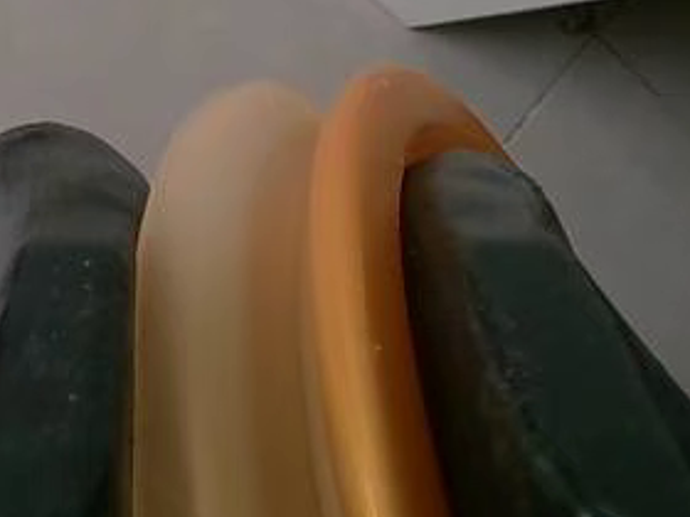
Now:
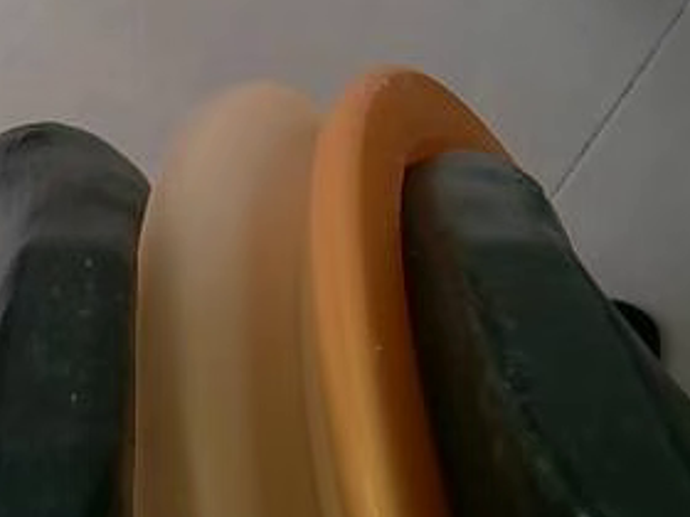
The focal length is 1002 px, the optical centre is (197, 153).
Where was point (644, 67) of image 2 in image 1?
hidden
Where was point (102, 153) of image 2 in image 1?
on the gripper
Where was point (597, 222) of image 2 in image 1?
hidden
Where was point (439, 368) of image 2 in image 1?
on the gripper
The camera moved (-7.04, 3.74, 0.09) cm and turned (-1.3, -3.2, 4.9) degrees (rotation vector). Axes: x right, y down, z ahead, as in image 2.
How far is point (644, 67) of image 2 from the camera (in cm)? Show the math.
In image 1: hidden, so can't triangulate
Depth ≈ 67.9 cm
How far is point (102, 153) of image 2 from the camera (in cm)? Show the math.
In image 1: it moves with the camera, so can't triangulate
Depth ≈ 11.3 cm
